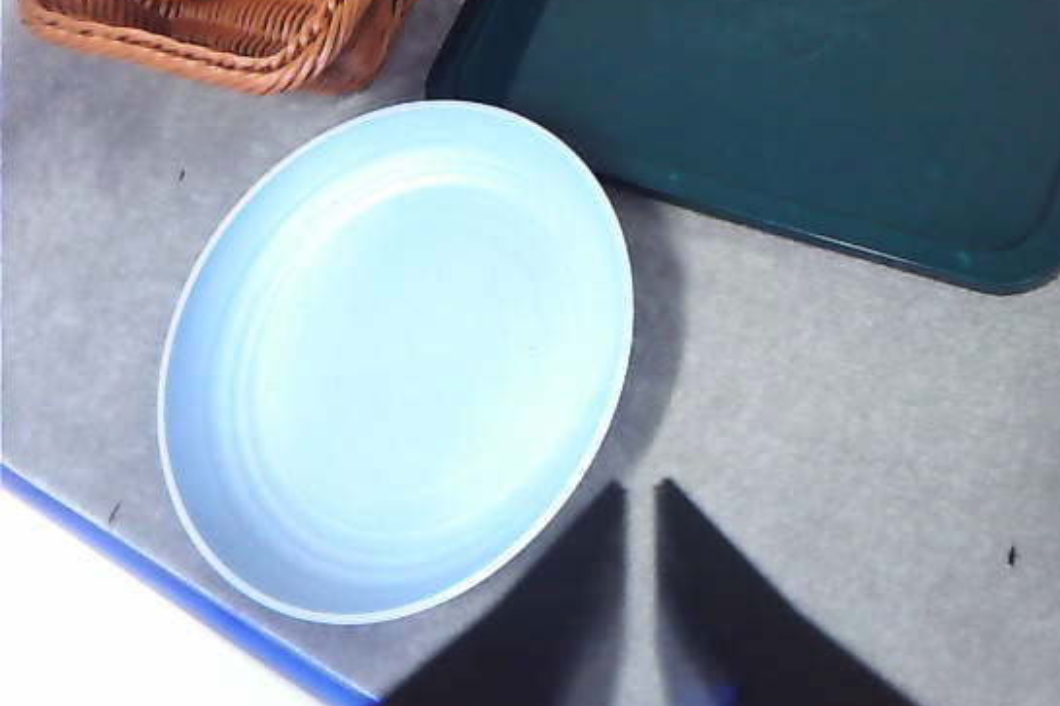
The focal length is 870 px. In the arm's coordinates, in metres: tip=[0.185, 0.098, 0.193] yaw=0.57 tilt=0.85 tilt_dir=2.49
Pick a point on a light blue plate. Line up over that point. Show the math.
Light blue plate: pixel (399, 345)
Where the gripper would land: (833, 604)
Offset right in the picture ≈ -0.162 m
Offset up in the picture ≈ 0.099 m
Picture right, in the arm's axes = (cos(yaw), sin(yaw)) = (cos(0.57), sin(0.57)) = (0.842, 0.540)
Picture up, in the arm's axes = (-sin(yaw), cos(yaw)) = (-0.540, 0.842)
Move = offset right · picture right + offset up · picture up = -0.162 · (0.842, 0.540) + 0.099 · (-0.540, 0.842) = (-0.190, -0.004) m
New position = tip + move = (0.185, 0.098) + (-0.190, -0.004) = (-0.005, 0.094) m
Distance to move = √((-0.190)² + (-0.004)²) = 0.190 m
Lined up before the move (within 0.02 m)? 0.190 ≥ 0.02, so no
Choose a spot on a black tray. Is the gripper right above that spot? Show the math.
Black tray: pixel (870, 53)
Where the gripper would land: (833, 604)
Offset right in the picture ≈ 0.030 m
Offset up in the picture ≈ 0.190 m
Picture right, in the arm's axes = (cos(yaw), sin(yaw)) = (cos(0.57), sin(0.57)) = (0.842, 0.540)
Picture up, in the arm's axes = (-sin(yaw), cos(yaw)) = (-0.540, 0.842)
Move = offset right · picture right + offset up · picture up = 0.030 · (0.842, 0.540) + 0.190 · (-0.540, 0.842) = (-0.077, 0.176) m
New position = tip + move = (0.185, 0.098) + (-0.077, 0.176) = (0.108, 0.274) m
Distance to move = √((-0.077)² + 0.176²) = 0.192 m
Lined up (within 0.02 m)? 0.192 ≥ 0.02, so no
